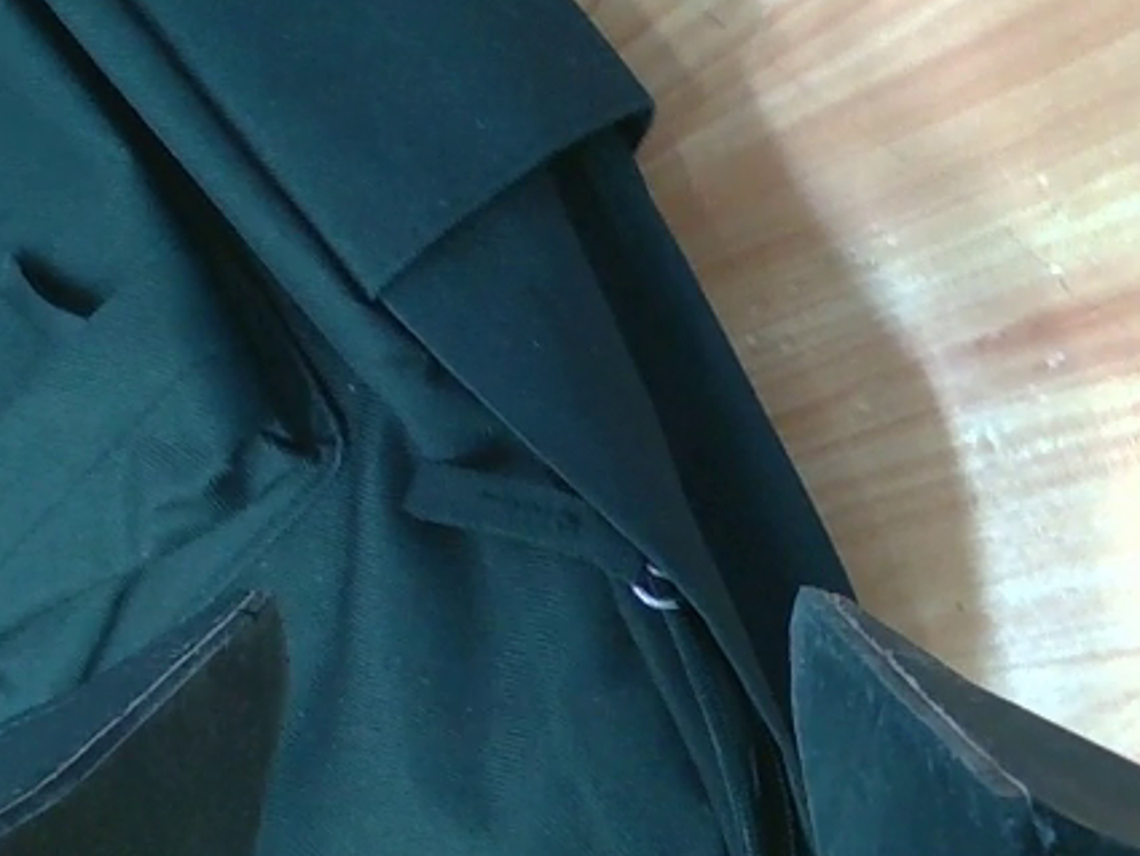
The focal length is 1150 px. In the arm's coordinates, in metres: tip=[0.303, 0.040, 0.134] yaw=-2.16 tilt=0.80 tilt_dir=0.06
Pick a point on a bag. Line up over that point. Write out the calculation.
Bag: pixel (173, 307)
Going straight down, the gripper lands at: (686, 499)
Offset right in the image ≈ -0.090 m
Offset up in the image ≈ 0.030 m
Image right, in the arm's axes = (cos(yaw), sin(yaw)) = (cos(-2.16), sin(-2.16)) = (-0.556, -0.831)
Image up, in the arm's axes = (-sin(yaw), cos(yaw)) = (0.831, -0.556)
Move = offset right × image right + offset up × image up = -0.090 × (-0.556, -0.831) + 0.030 × (0.831, -0.556) = (0.075, 0.058) m
Target = tip + move = (0.303, 0.040) + (0.075, 0.058) = (0.378, 0.098) m
Length of the move = √(0.075² + 0.058²) = 0.095 m
Lined up to begin with (within 0.02 m)? 0.095 ≥ 0.02, so no
